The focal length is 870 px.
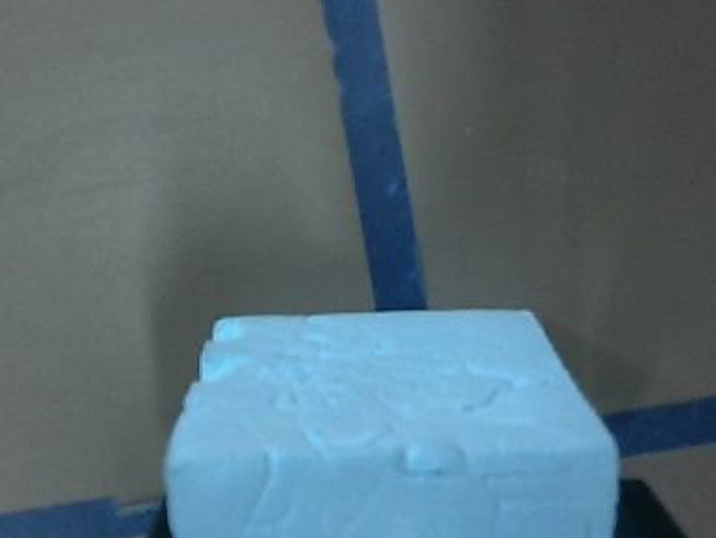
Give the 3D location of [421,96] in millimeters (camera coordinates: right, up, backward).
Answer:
(12, 32, -160)

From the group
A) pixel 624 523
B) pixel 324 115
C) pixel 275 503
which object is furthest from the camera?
pixel 324 115

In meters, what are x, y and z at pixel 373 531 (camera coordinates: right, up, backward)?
(0.002, -0.034, -0.117)

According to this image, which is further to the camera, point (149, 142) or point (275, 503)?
point (149, 142)

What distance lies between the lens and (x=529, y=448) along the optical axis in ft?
0.379

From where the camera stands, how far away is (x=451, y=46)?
15.8 centimetres

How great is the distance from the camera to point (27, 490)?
0.180 m

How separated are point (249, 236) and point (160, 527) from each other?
5.5 centimetres

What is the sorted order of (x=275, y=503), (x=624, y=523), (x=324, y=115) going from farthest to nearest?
(x=324, y=115) → (x=624, y=523) → (x=275, y=503)

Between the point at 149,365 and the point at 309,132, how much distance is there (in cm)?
5.6

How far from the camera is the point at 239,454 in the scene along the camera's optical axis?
115 millimetres

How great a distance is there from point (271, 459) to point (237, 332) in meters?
0.040

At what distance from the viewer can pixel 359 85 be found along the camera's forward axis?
16.0 centimetres

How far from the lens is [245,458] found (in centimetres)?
11.5

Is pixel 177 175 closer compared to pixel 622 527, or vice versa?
pixel 622 527

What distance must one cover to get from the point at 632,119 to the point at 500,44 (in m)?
0.029

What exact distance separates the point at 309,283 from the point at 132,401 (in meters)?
0.043

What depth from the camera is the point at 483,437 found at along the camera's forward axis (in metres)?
0.117

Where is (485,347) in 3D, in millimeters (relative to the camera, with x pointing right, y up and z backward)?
(21, -13, -143)

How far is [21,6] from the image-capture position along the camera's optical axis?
154 millimetres

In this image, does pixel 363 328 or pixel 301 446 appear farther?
pixel 363 328

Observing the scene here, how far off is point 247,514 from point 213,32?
0.282 feet

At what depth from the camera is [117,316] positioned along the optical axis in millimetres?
170
